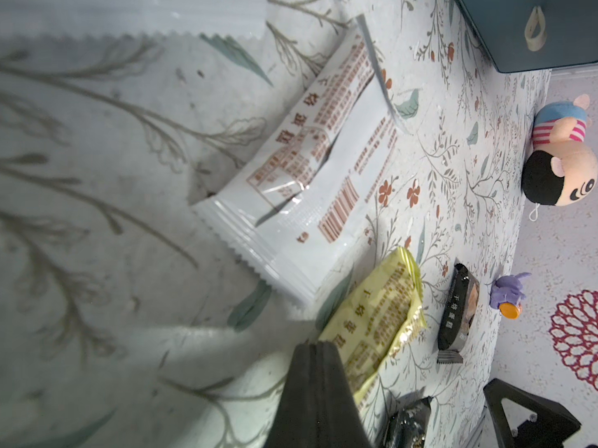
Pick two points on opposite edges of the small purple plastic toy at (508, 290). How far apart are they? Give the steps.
Physical span: about 5.9 cm
Edges: (503, 315), (512, 275)
Apparent span = sqrt((512 - 503)^2 + (315 - 275)^2) = 41 px
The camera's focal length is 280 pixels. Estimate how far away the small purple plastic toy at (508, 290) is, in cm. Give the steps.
Distance = focal length * physical span / apparent span = 280 * 5.9 / 41 = 40.3 cm
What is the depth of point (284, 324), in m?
0.099
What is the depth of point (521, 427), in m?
0.220
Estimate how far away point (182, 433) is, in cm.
7.5
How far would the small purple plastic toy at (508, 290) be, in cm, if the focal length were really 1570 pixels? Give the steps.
Distance = focal length * physical span / apparent span = 1570 * 5.9 / 41 = 225.9 cm
